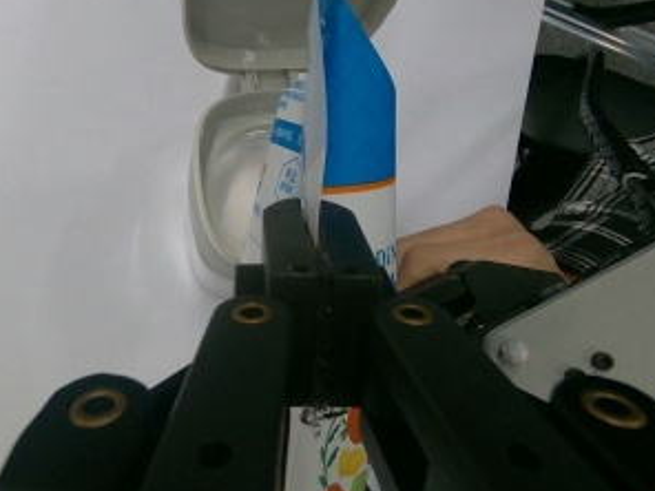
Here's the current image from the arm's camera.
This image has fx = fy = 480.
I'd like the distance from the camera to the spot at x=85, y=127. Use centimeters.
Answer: The depth is 27.1 centimetres.
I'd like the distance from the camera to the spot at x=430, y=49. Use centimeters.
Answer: The depth is 36.1 centimetres.
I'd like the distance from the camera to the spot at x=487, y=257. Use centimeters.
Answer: The depth is 20.5 centimetres.
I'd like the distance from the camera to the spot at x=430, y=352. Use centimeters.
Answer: The depth is 7.1 centimetres.
